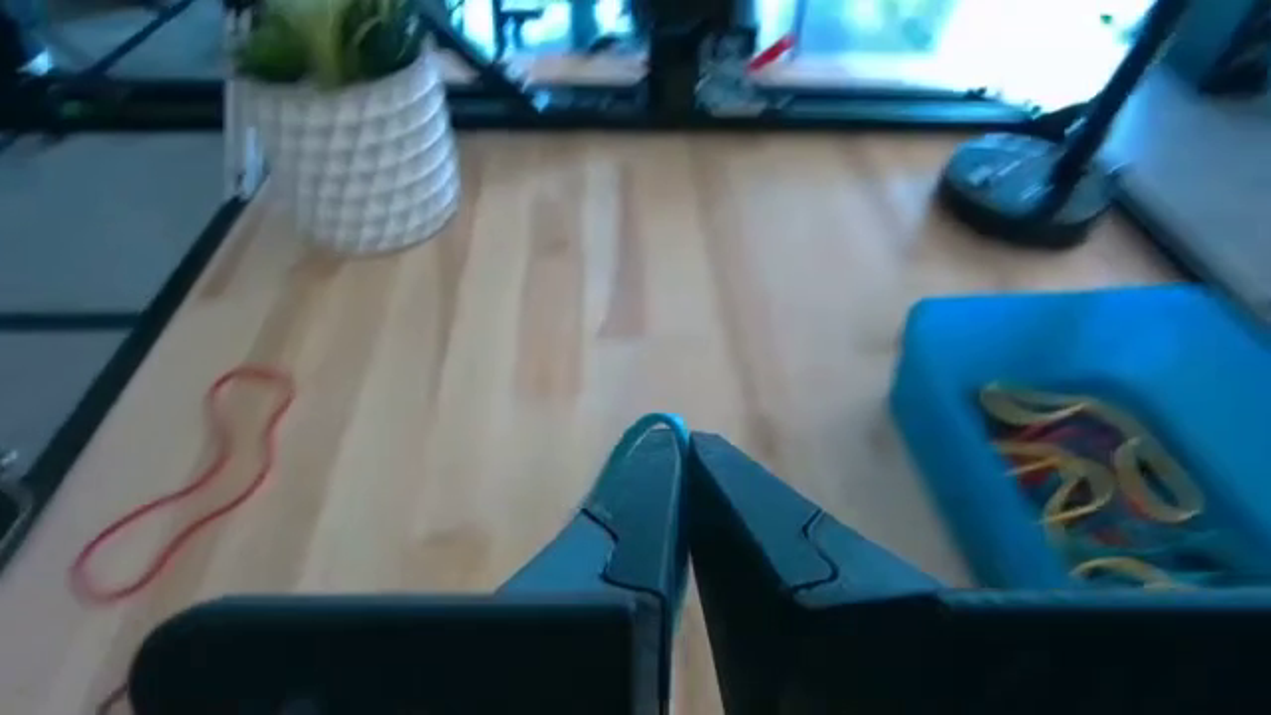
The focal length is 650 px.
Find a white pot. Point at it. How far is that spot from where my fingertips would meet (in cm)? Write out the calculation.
Where the fingertips would meet: at (695, 465), depth ≈ 10.9 cm
White pot: at (354, 140), depth ≈ 41.5 cm
Ahead = object depth − fingertip depth = 41.5 − 10.9 = 30.6 cm
Right of the fingertips ≈ -18.9 cm
Down from the fingertips ≈ -15.7 cm
Distance = √(ahead² + right² + down²) = √(30.6² + (-18.9)² + (-15.7)²) = 39.2 cm
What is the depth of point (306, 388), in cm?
38.8
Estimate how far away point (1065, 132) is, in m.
0.629
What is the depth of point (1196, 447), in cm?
37.0
